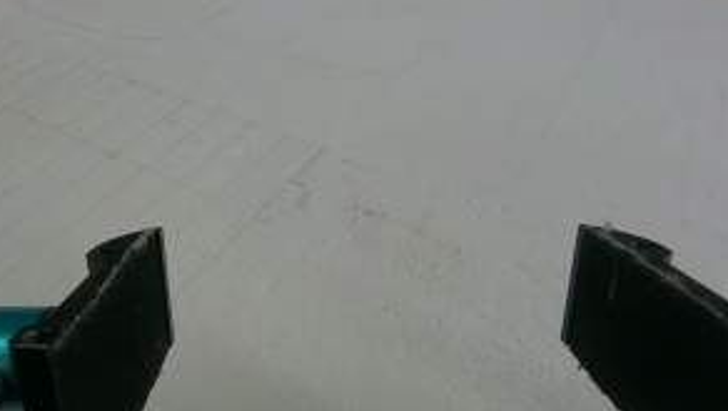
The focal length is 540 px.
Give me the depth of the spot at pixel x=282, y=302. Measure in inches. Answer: 6.8
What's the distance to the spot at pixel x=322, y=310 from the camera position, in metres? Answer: 0.170
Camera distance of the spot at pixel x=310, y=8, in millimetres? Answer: 335
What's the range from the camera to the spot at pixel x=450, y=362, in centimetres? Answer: 15.7
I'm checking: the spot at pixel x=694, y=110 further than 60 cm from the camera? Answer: no
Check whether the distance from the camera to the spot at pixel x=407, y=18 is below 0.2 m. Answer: no
